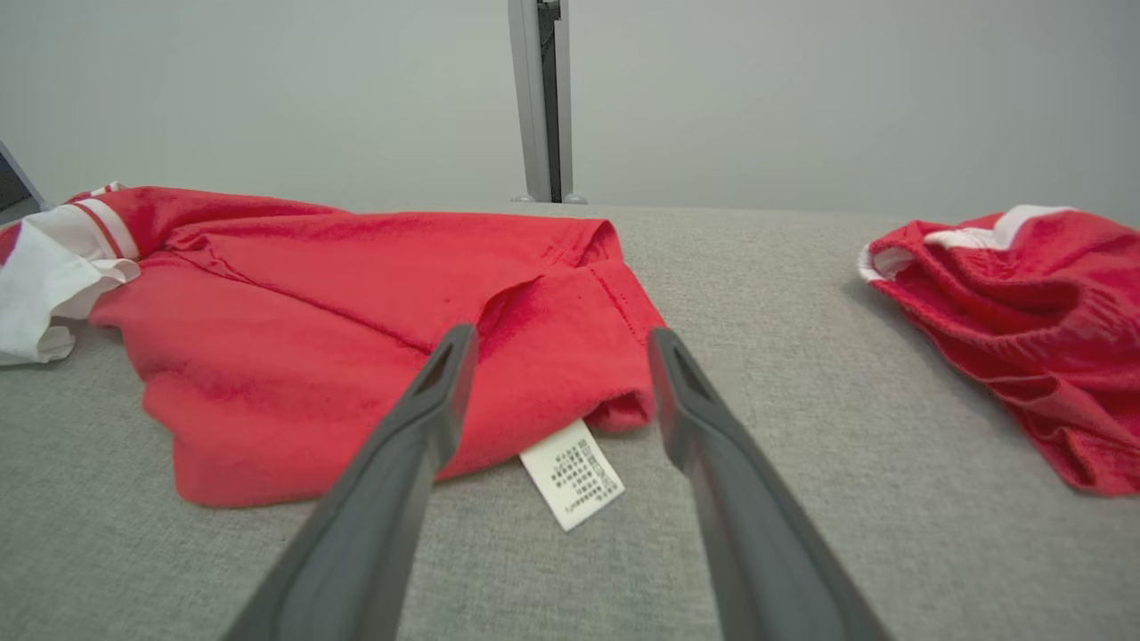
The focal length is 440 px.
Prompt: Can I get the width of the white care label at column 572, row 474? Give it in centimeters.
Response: approx. 2.5 cm

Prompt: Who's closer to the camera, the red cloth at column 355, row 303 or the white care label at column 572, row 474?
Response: the white care label

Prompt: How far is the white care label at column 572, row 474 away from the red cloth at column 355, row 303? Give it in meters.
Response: approx. 0.131 m

